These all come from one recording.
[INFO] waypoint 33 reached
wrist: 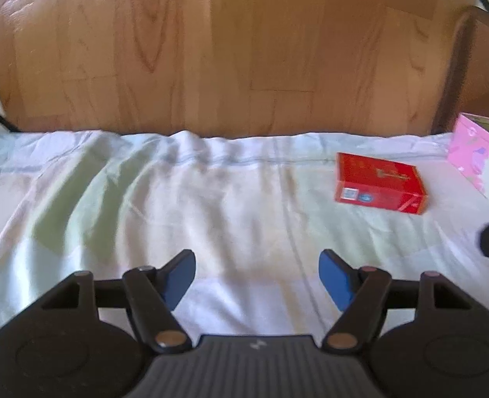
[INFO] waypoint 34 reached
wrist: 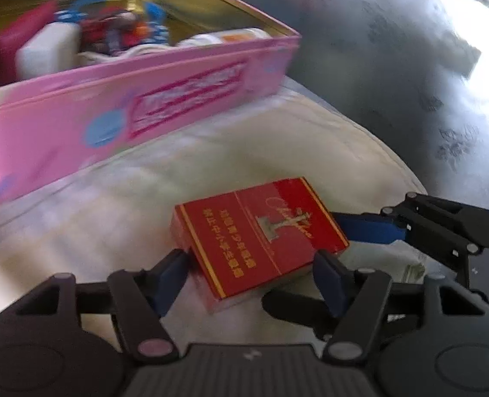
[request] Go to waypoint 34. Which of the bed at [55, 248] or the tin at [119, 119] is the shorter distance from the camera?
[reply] The bed.
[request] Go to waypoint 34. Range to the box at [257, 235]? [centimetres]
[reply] Roughly 16.3 centimetres.
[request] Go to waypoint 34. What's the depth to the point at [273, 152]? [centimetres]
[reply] Roughly 25.4 centimetres.
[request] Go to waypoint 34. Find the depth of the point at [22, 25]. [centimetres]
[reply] Roughly 18.3 centimetres.
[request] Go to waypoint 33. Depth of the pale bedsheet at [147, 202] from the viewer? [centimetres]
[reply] Roughly 24.2 centimetres.
